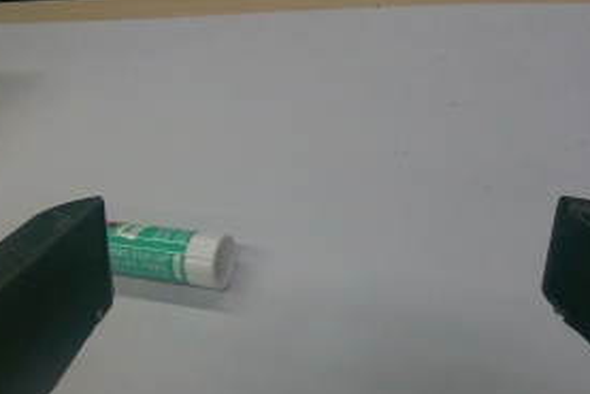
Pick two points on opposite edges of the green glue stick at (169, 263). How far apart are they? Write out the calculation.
Actual span ≈ 2.4 cm
Endpoints: (167, 282), (174, 229)
Span in pixels = √((174 - 167)² + (282 - 229)²) = 53 px
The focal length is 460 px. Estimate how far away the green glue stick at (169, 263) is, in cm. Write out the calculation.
Depth = focal length · actual span / span in pixels = 460 · 2.4 / 53 = 20.8 cm
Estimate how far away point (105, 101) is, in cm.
35.1
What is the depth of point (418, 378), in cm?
17.4
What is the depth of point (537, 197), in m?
0.22
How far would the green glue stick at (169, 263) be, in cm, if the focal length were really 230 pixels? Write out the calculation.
Depth = focal length · actual span / span in pixels = 230 · 2.4 / 53 = 10.4 cm
